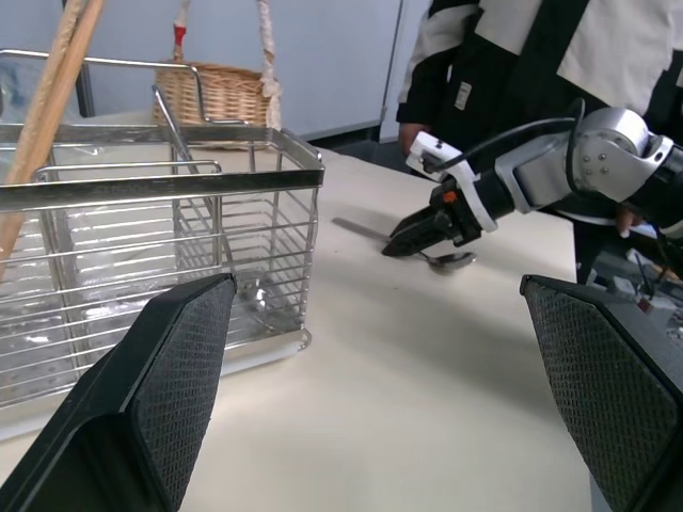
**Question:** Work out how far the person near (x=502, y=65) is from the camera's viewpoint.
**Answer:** 730 mm

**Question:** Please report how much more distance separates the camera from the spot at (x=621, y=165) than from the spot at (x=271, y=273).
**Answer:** 53 mm

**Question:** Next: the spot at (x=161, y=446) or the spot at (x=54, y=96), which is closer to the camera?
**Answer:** The spot at (x=161, y=446)

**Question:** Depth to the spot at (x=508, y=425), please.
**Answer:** 272 mm

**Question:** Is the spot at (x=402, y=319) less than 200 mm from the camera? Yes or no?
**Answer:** No

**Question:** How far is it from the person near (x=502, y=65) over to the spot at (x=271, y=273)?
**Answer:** 662 mm

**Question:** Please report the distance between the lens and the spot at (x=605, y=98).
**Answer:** 669 mm

